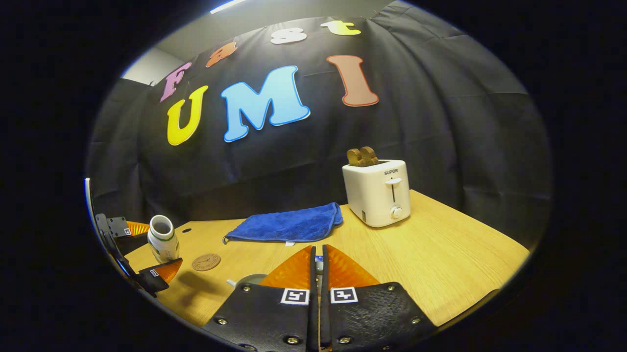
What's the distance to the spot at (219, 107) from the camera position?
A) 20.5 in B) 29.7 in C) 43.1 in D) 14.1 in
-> A) 20.5 in
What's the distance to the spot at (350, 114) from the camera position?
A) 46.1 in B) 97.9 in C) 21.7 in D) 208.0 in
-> C) 21.7 in
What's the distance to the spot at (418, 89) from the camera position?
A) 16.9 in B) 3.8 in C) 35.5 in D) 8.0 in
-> A) 16.9 in
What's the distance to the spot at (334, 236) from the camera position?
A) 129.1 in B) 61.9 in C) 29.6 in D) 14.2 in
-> D) 14.2 in
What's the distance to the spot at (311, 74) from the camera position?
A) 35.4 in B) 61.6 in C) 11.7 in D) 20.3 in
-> D) 20.3 in
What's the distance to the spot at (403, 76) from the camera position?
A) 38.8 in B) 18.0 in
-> B) 18.0 in
